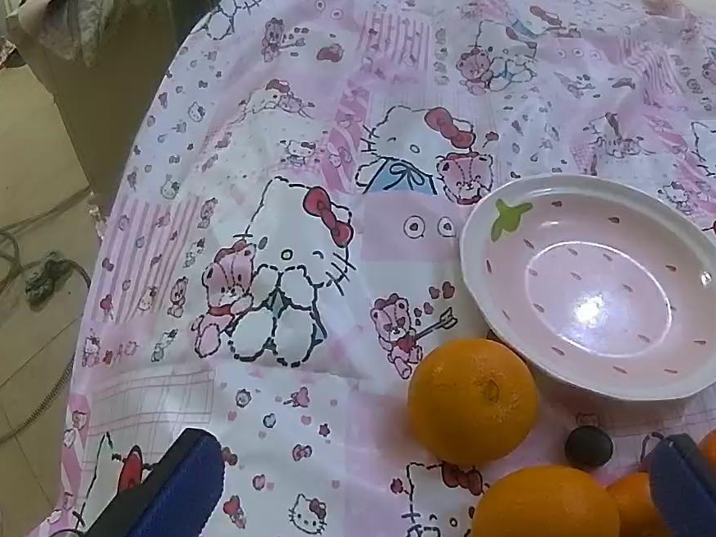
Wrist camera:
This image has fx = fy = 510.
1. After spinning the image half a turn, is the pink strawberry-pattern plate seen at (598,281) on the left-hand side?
yes
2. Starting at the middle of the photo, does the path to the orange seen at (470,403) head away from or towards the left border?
away from
